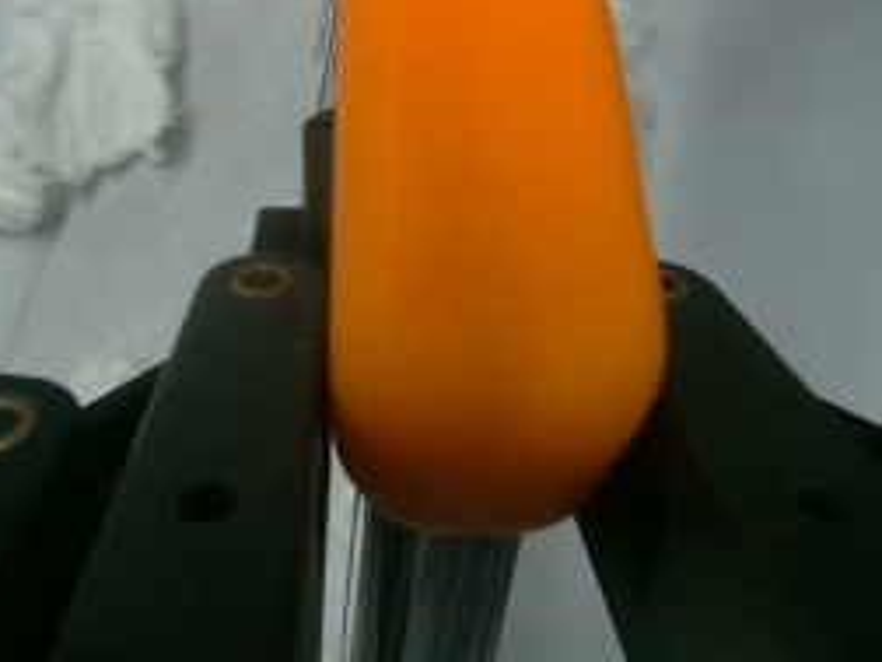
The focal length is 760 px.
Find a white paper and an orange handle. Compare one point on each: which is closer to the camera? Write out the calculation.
White paper: pixel (92, 43), depth ≈ 18.2 cm
Orange handle: pixel (495, 348), depth ≈ 5.9 cm
Compare the depths: 5.9 < 18.2
Answer: orange handle
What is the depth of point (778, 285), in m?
0.174
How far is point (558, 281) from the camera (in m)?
0.061
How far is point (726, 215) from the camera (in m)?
0.178
